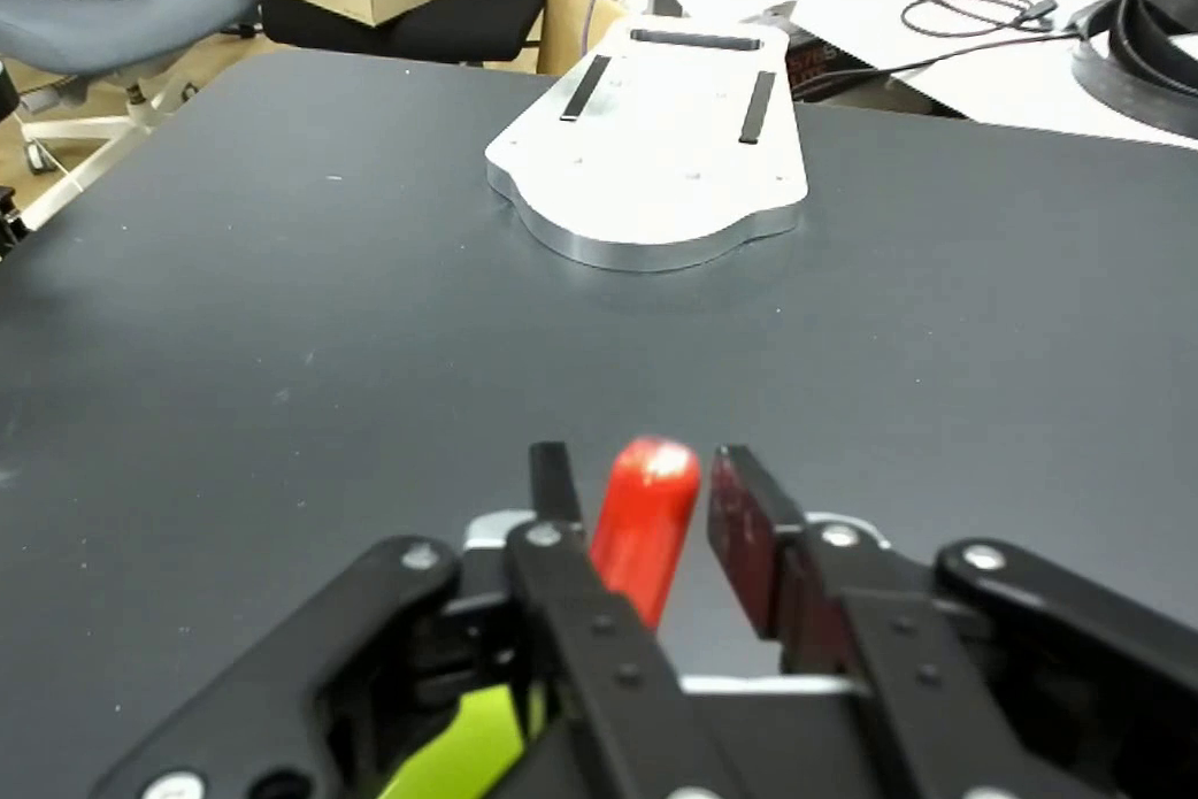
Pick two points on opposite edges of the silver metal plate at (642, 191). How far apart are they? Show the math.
Actual size ≈ 19.3 cm
Opposite edges: (487, 165), (795, 123)
Size in the image = √((795 - 487)² + (165 - 123)²) = 311 px
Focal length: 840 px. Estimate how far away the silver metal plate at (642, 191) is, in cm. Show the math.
Distance = focal length · actual size / size in the image = 840 · 19.3 / 311 = 52.1 cm
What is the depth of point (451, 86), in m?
0.62
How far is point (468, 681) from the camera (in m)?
0.12
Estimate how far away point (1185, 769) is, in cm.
9.4
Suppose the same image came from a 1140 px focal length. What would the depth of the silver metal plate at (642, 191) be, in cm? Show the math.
Distance = focal length · actual size / size in the image = 1140 · 19.3 / 311 = 70.7 cm
